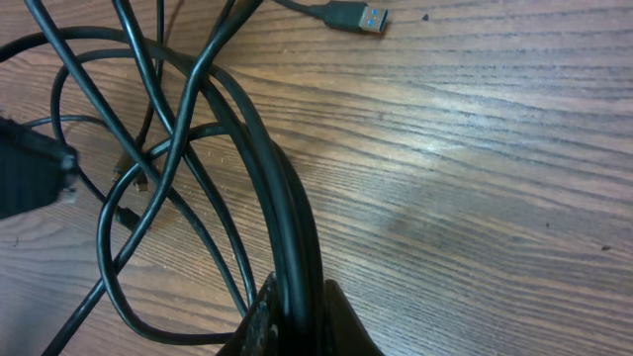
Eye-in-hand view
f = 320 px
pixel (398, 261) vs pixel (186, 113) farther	pixel (398, 261)
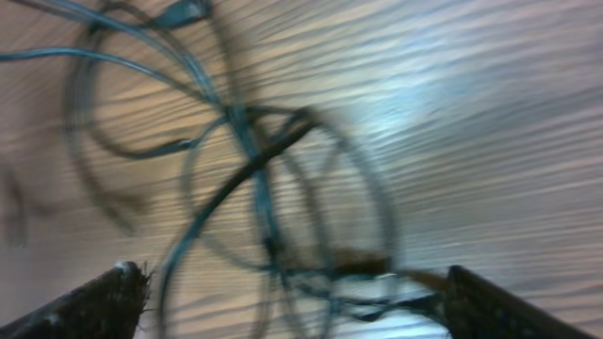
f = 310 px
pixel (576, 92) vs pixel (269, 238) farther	pixel (269, 238)
